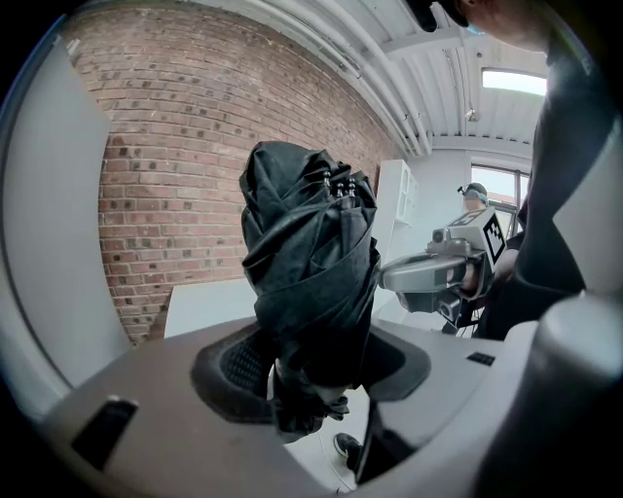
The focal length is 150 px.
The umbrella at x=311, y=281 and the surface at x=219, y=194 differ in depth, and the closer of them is the umbrella at x=311, y=281.
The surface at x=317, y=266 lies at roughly seven centimetres from the camera.
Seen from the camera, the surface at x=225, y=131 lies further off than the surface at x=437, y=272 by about forty-three centimetres.
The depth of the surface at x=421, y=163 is two hundred eighteen centimetres.
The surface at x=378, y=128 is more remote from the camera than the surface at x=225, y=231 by seventy-eight centimetres.
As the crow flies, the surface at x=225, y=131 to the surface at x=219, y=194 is thirty-three centimetres.
